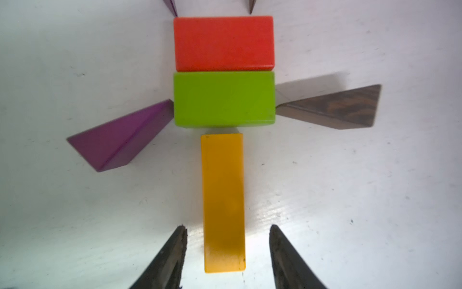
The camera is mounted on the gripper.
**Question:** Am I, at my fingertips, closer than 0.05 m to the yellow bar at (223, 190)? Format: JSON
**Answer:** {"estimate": true}

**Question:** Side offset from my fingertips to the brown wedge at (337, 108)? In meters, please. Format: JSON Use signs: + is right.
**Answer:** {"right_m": 0.07}

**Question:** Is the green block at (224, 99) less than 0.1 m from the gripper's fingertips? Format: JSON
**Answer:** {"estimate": true}

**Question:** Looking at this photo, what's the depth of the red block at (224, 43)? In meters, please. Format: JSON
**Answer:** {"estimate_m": 0.10}

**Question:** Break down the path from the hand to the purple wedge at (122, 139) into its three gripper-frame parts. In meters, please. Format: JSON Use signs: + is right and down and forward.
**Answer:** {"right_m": -0.06, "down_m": -0.05, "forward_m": 0.02}

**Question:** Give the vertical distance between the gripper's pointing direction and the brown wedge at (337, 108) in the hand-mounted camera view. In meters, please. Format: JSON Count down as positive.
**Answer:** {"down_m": -0.06}

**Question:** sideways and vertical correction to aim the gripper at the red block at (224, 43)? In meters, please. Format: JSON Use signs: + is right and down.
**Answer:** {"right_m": 0.00, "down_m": -0.09}

